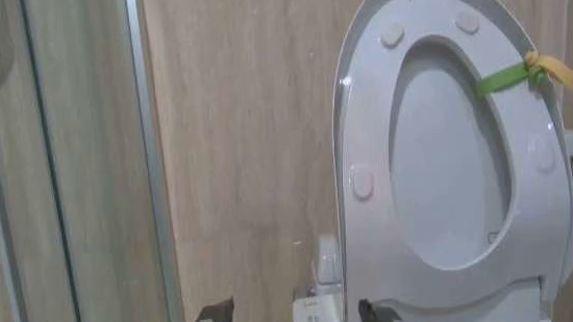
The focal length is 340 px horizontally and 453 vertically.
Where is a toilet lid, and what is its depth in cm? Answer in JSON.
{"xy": [455, 193], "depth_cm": 60.2}
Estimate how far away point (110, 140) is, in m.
0.725
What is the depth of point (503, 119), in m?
0.559
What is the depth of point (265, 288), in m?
0.931
